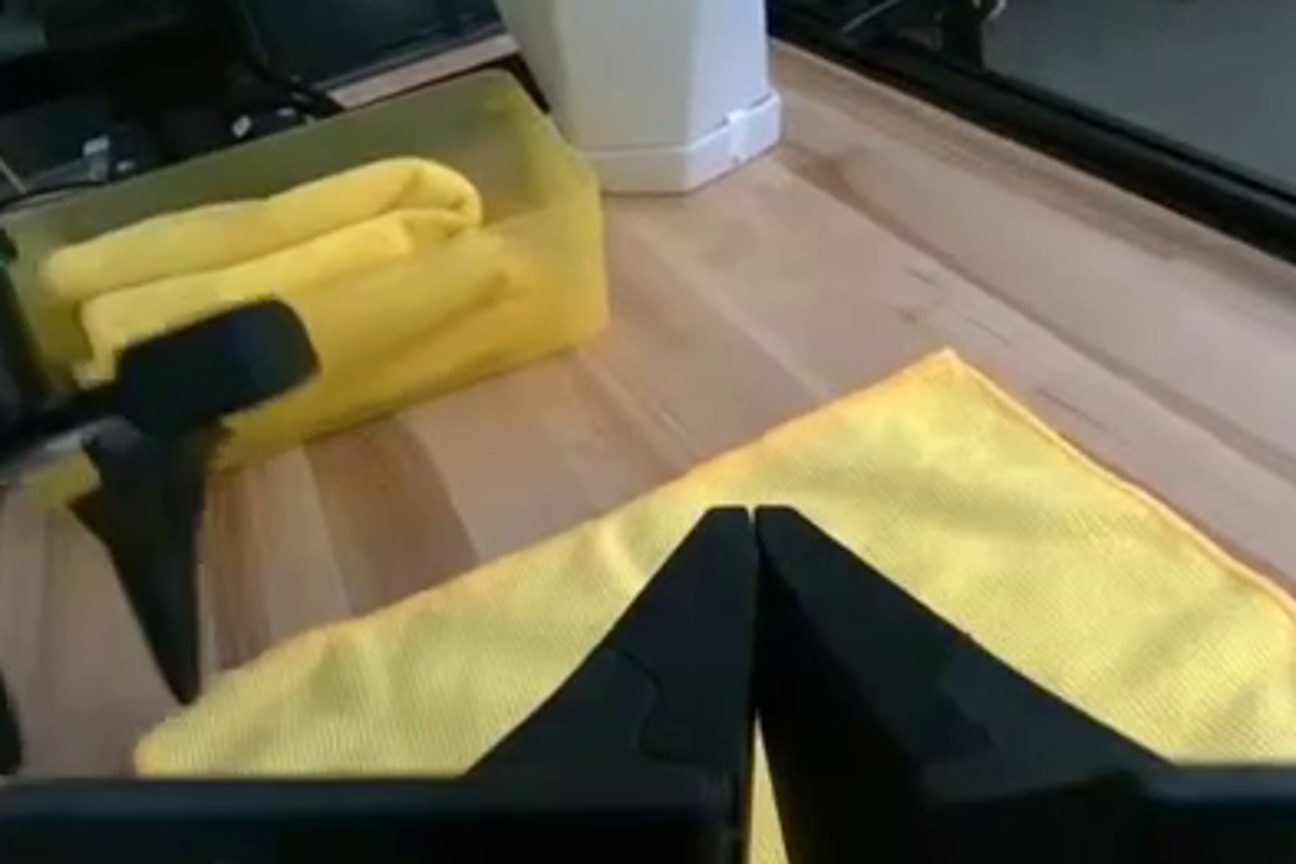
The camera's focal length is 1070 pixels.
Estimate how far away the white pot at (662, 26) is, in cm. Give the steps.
Physical size ≈ 12.4 cm
Endpoints: (526, 62), (762, 0)
Apparent size = sqrt((762 - 526)^2 + (62 - 0)^2) = 244 px
Depth = focal length * physical size / apparent size = 1070 * 12.4 / 244 = 54.4 cm
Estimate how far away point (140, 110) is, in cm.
59.9
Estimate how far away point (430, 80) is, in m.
0.763
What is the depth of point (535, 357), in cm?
44.9
